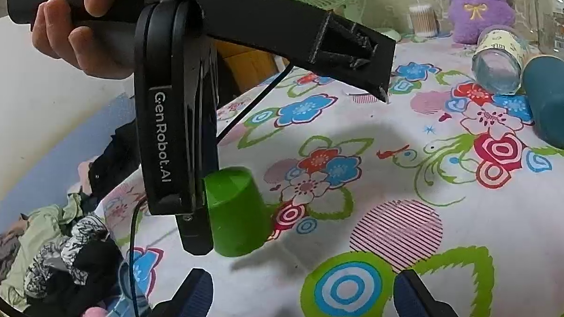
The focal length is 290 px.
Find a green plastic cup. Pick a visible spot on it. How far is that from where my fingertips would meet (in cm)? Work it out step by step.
Where the fingertips would meet: pixel (305, 277), depth ≈ 12.9 cm
Green plastic cup: pixel (240, 217), depth ≈ 18.8 cm
Ahead = object depth - fingertip depth = 18.8 - 12.9 = 5.9 cm
Right of the fingertips ≈ -4.2 cm
Down from the fingertips ≈ -2.4 cm
Total distance = √(ahead² + right² + down²) = √(5.9² + (-4.2)² + (-2.4)²) = 7.6 cm
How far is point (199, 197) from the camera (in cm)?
13.5
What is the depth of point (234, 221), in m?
0.19
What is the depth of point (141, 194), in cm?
34.8
